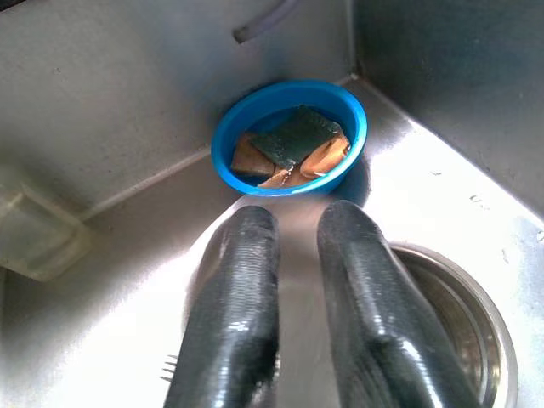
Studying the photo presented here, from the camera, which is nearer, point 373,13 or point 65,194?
point 373,13

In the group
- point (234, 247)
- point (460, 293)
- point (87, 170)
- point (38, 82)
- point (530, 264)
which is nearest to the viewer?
point (234, 247)

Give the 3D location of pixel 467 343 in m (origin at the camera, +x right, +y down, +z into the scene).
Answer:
(0.110, 0.080, 0.191)

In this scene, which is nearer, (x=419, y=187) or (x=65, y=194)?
(x=419, y=187)

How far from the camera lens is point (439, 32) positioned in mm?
267

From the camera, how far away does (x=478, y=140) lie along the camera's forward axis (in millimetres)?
292

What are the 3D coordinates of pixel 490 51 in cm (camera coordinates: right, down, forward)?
(15.4, -10.8, 23.6)

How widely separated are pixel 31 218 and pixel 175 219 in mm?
138

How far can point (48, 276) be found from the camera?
1.157 ft

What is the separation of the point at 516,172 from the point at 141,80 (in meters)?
0.346

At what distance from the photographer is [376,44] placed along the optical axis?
13.92 inches

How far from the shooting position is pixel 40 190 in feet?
1.165

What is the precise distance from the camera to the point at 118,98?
1.079 ft

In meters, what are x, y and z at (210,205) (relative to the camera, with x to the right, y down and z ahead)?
(-0.068, 0.002, 0.359)

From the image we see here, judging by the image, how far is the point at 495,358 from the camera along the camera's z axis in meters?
0.182

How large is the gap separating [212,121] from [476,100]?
0.880 feet

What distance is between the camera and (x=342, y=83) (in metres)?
0.410

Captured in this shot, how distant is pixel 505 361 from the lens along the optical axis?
0.585 feet

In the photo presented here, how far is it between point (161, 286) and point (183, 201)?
0.095m

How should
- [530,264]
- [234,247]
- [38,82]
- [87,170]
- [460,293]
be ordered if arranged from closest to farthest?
[234,247] < [460,293] < [530,264] < [38,82] < [87,170]

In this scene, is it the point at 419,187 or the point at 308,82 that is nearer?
the point at 419,187

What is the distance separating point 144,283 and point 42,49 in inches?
8.73

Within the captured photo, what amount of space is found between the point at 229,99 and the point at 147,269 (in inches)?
8.15
